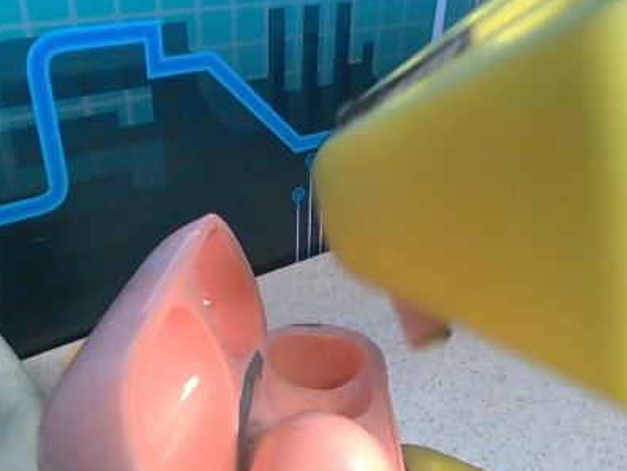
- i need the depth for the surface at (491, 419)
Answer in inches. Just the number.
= 21.3
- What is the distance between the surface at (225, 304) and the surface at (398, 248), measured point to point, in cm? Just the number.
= 3.4
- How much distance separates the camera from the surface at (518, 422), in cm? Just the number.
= 53.8
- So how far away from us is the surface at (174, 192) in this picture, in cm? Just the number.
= 62.2
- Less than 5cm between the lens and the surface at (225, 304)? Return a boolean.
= false
